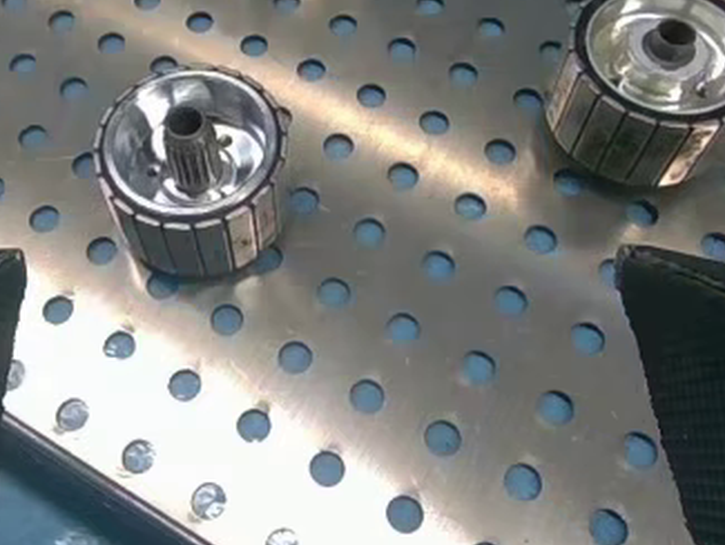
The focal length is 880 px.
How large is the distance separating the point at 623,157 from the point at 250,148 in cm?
7.7

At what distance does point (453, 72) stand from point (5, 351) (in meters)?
0.15

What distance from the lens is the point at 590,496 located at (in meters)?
0.17

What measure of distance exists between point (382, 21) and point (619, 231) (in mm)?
75

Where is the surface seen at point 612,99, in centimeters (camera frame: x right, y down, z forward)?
(4.9, -3.4, 18.1)

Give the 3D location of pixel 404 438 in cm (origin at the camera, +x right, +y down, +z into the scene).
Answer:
(0.8, 3.1, 17.6)

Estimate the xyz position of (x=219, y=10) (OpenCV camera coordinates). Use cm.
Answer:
(-3.6, -6.6, 21.8)

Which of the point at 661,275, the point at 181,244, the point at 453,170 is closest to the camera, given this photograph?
the point at 661,275

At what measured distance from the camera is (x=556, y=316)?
19.0cm

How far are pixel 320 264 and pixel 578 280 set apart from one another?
0.175ft

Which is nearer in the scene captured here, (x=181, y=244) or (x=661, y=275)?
(x=661, y=275)

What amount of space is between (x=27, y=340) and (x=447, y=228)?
9.2 cm

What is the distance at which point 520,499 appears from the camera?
17.4cm

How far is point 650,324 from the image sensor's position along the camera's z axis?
10.3 cm

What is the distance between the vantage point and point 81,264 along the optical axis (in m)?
0.19

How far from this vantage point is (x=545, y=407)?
0.18 m

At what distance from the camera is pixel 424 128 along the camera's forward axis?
0.21 metres

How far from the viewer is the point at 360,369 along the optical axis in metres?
0.18

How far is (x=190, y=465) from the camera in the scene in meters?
0.17

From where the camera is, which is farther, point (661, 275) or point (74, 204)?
point (74, 204)

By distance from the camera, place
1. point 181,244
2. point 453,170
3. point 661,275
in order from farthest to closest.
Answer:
point 453,170 → point 181,244 → point 661,275

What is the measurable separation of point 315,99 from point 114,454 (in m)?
0.09

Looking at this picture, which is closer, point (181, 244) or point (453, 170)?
point (181, 244)
